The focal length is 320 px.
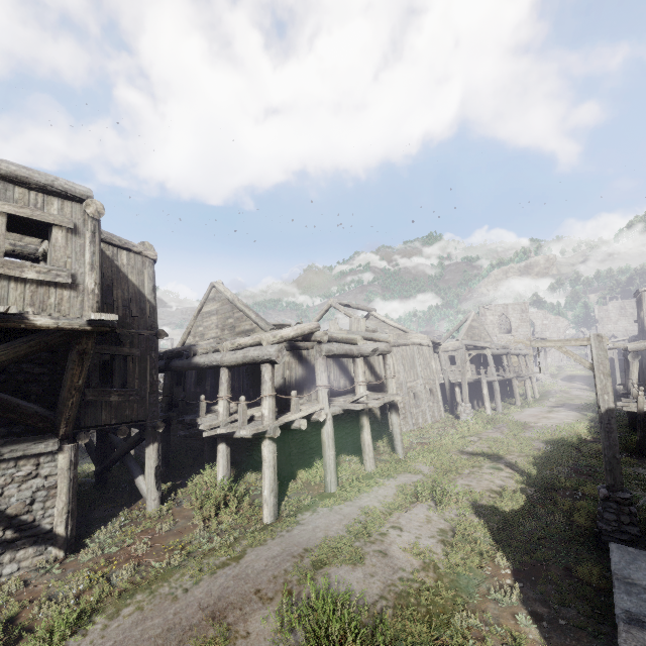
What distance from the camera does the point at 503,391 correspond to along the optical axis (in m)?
33.6

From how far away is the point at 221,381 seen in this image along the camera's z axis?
11.3 m

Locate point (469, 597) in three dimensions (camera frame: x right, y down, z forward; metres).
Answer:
(2.67, 4.97, 5.86)

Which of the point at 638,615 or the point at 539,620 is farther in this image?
the point at 539,620

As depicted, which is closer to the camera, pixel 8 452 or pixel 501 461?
pixel 8 452

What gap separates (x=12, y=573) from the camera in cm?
720

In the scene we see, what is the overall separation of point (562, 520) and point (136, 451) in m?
21.0

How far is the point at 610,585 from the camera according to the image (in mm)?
6008

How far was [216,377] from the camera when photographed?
50.6 feet

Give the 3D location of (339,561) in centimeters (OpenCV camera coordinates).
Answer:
(35, 503, 681)

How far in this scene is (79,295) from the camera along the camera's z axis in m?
6.96

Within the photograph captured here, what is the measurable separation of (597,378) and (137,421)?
40.7 feet

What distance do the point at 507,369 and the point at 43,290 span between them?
31.7 metres

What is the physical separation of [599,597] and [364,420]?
7648 mm

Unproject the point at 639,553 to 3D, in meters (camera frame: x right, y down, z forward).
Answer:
(5.86, 4.27, 5.98)

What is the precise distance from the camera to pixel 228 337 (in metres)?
15.5

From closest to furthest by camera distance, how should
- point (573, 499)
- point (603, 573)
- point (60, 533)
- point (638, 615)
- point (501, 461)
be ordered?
point (638, 615) → point (603, 573) → point (60, 533) → point (573, 499) → point (501, 461)

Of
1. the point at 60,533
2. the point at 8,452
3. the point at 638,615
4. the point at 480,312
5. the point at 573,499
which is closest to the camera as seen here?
the point at 638,615

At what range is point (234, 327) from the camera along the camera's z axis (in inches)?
601

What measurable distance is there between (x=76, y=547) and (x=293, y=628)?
6621 millimetres

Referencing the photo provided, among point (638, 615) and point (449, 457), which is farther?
point (449, 457)

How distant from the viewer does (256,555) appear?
7.03 metres

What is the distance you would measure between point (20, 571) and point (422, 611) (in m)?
8.74
